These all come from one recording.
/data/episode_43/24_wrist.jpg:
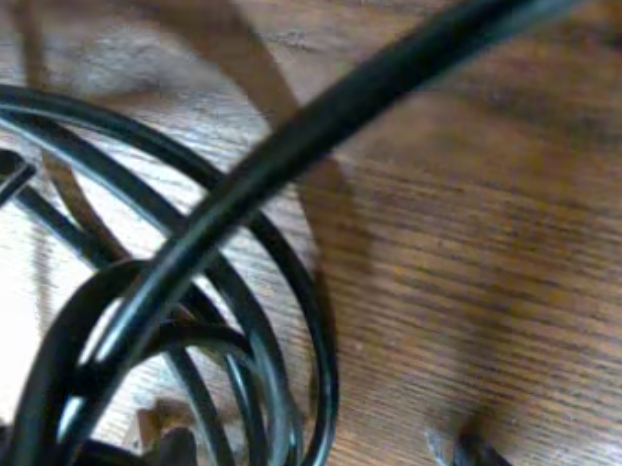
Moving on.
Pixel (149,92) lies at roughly 0.093 m from the camera.
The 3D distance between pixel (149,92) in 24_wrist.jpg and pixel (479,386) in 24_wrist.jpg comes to 0.068 m.
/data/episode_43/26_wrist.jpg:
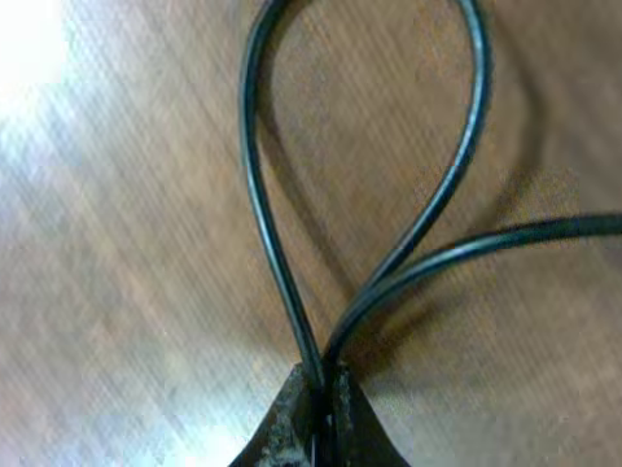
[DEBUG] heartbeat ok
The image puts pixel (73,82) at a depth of 0.094 m.
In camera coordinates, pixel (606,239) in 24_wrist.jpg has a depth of 0.074 m.
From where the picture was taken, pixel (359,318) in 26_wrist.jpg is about 0.090 m away.
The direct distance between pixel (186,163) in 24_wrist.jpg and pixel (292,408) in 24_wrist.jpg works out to 0.043 m.
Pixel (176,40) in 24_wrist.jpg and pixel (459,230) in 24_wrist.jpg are 0.049 m apart.
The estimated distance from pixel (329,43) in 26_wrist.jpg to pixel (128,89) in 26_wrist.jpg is 0.045 m.
